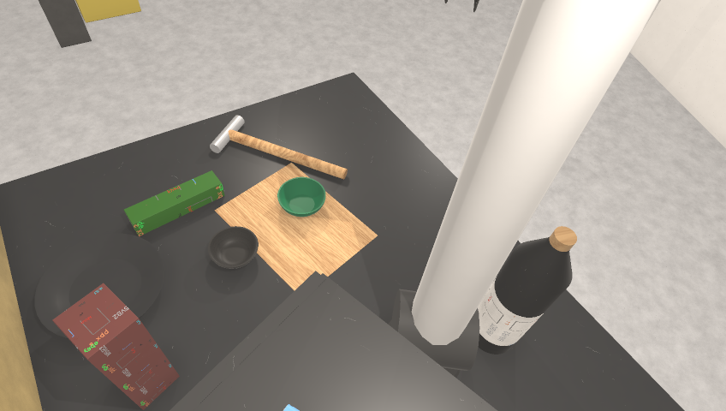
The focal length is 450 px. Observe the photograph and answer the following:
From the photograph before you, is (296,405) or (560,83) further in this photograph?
(296,405)

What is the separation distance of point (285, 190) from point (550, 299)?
0.566 meters

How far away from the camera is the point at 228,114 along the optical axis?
1.129 meters

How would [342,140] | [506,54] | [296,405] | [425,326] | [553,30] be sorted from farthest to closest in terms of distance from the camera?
1. [342,140]
2. [425,326]
3. [296,405]
4. [506,54]
5. [553,30]

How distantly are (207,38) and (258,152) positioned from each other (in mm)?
1897

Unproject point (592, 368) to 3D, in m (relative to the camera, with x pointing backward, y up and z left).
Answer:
(-0.808, -0.291, -0.408)

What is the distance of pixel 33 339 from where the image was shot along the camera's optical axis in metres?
0.752

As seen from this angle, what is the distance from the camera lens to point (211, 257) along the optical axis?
842 mm

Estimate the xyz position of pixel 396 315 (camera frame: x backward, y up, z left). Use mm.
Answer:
(-693, -168, -52)

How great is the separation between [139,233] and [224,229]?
0.550ft

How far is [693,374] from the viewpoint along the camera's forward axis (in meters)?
1.630

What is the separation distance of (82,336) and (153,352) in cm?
11.3

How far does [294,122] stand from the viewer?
3.720 feet

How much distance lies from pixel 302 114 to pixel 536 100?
2.883ft

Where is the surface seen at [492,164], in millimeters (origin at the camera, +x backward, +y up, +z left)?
(-396, 36, -113)

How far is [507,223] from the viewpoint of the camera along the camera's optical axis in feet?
1.435

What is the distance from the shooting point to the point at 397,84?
8.278ft

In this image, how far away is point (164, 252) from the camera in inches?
34.44

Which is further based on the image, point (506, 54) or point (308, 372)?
point (308, 372)

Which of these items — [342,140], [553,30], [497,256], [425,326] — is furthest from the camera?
[342,140]

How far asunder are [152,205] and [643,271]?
1.892 m

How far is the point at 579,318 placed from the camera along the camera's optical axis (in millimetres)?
867
